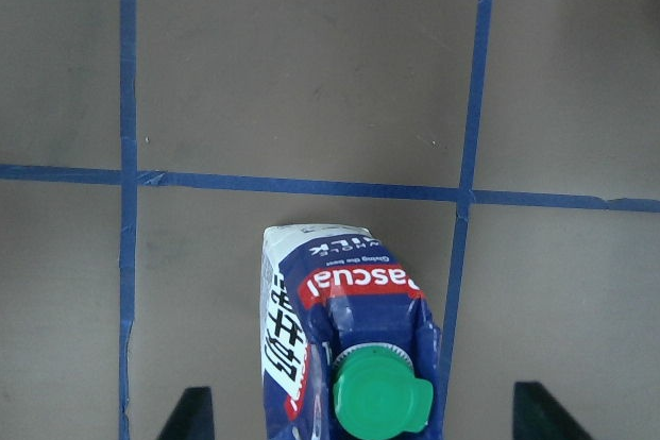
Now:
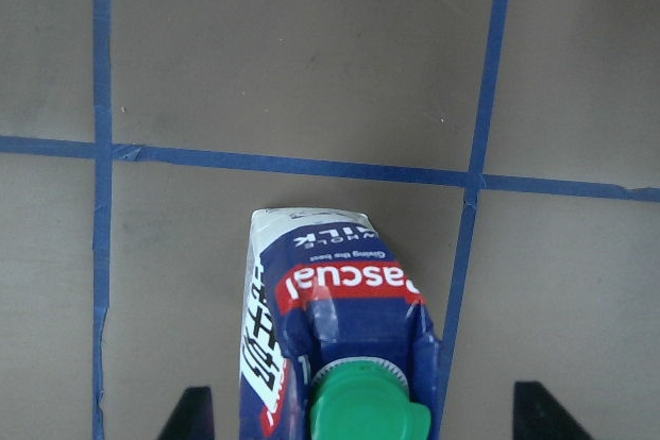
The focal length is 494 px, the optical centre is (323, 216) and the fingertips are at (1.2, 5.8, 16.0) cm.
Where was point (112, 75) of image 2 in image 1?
[137, 110]
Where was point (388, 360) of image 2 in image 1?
[396, 345]
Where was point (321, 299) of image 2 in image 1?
[337, 296]
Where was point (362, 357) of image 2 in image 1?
[374, 343]
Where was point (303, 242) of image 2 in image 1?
[318, 251]
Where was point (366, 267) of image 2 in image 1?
[374, 269]
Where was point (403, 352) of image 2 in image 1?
[408, 338]
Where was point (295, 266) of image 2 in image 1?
[314, 270]
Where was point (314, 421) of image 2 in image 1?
[336, 396]
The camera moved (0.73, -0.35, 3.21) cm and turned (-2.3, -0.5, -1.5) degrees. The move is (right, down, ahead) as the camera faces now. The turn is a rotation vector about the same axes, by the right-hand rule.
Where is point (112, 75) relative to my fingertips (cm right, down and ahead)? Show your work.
Match in image 1: (137, 110)
Lens distortion: small
Without the rotation = (137, 110) rotated by (2.3, 0.5, 1.5) degrees = (143, 85)
Parallax in x = 143 - 112 = 31 px
Pixels from centre = 143 - 323 = -180 px
Depth = (focal length * move right - pixels from centre * move ahead) / parallax = (494 * 0.73 - (-180) * 3.21) / 31 = (360.62 - (-577.8)) / 31 = 938.42 / 31 = 30.3 cm
Right of the camera = (x - centre x) * depth / focal length = (112 - 323) * 30.3 / 494 = -12.9 cm
Down from the camera = (y - centre y) * depth / focal length = (75 - 216) * 30.3 / 494 = -8.6 cm
From the fingertips = (right, down, depth) - fingertips = (-12.9, -8.6, 30.3) - (1.2, 5.8, 16.0) = (-14.1, -14.4, 14.3) cm
Is that point where the fingertips would close? no
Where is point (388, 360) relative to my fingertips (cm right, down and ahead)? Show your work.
Match in image 1: (396, 345)
Lens distortion: small
Without the rotation = (396, 345) rotated by (2.3, 0.5, 1.5) degrees = (397, 326)
Parallax in y = 326 - 360 = -34 px
Pixels from centre = 326 - 216 = 110 px
Depth = (focal length * move down - pixels from centre * move ahead) / parallax = (494 * (-0.35) - 110 * 3.21) / (-34) = (-172.9 - 353.1) / (-34) = -526 / (-34) = 15.5 cm
Right of the camera = (x - centre x) * depth / focal length = (388 - 323) * 15.5 / 494 = 2.0 cm
Down from the camera = (y - centre y) * depth / focal length = (360 - 216) * 15.5 / 494 = 4.5 cm
From the fingertips = (right, down, depth) - fingertips = (2.0, 4.5, 15.5) - (1.2, 5.8, 16.0) = (0.8, -1.3, -0.5) cm
Is that point where the fingertips would close? maybe
